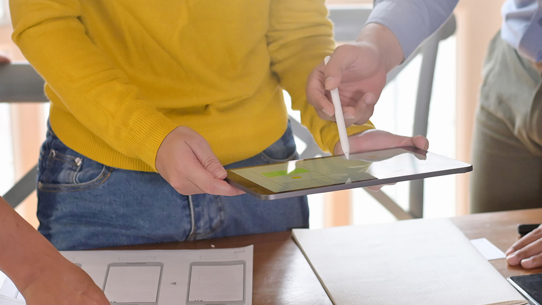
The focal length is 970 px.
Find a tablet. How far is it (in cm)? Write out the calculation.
Position in the image: (342, 172)
Opposite edges: (229, 183), (468, 163)
Span in pixels = √((468 - 229)² + (183 - 163)²) = 240 px
True span ≈ 27.2 cm
Depth = focal length · true span / span in pixels = 970 · 27.2 / 240 = 109.9 cm
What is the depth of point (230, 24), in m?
1.276
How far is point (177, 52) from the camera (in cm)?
125.7
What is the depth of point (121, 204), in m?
1.287
